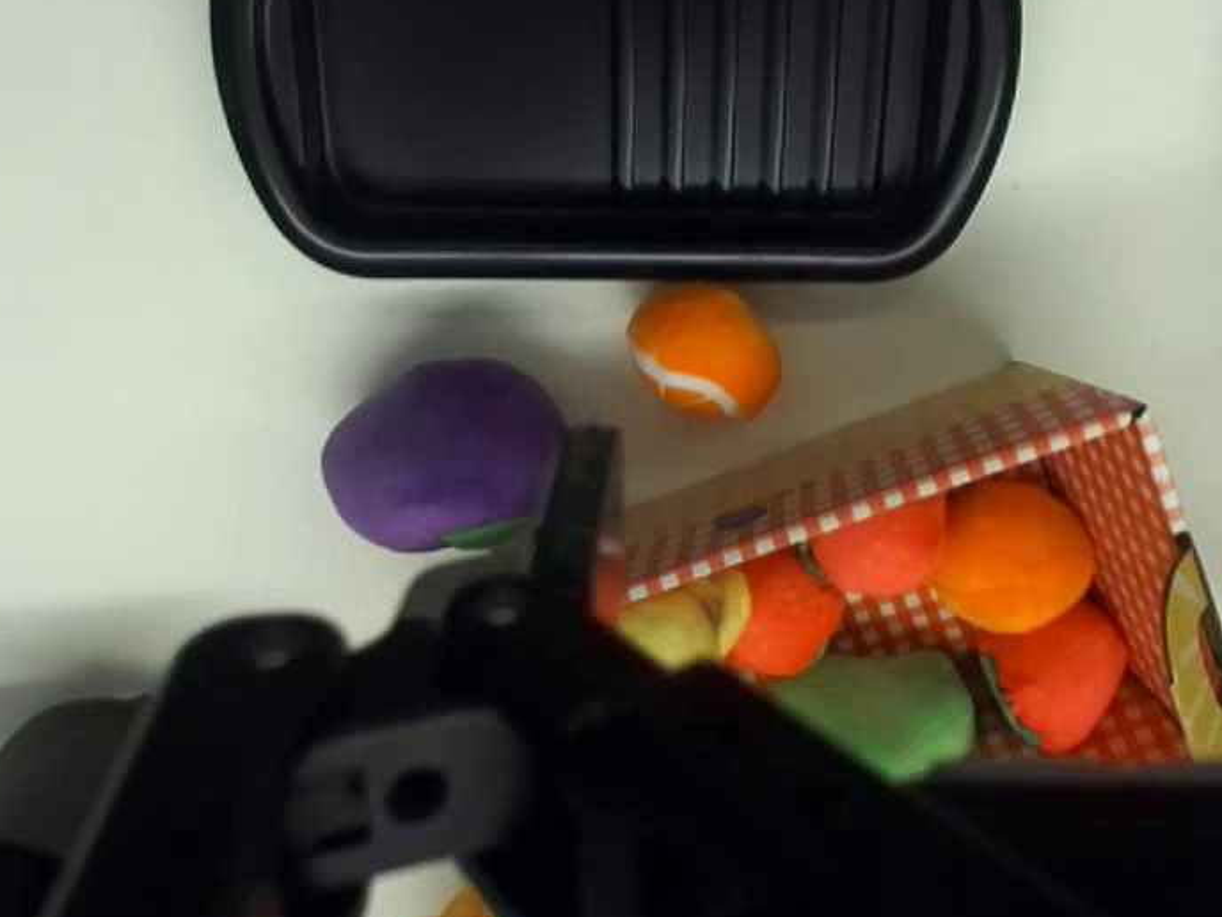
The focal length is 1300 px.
Please check if the orange ball near (1015, 573)'s width goes beyond 3.3 cm.
=> yes
How far is it from the orange ball near (1015, 573) over to the box near (1031, 425) (centimetres)? Number only.
=> 7.8
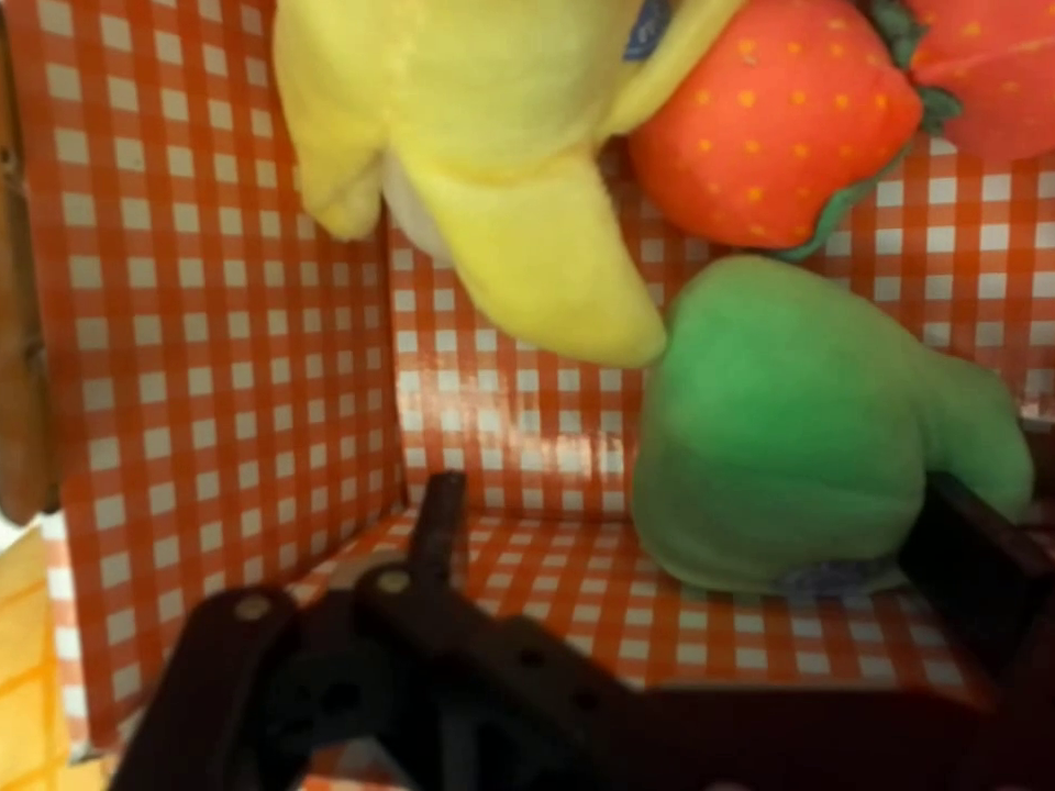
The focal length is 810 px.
Please check if the green toy near (808, 410)'s width goes beyond 3 cm.
=> yes
How far is it from the yellow toy near (465, 95) over to the green toy near (808, 410) (centimetres)? Number only.
=> 8.0
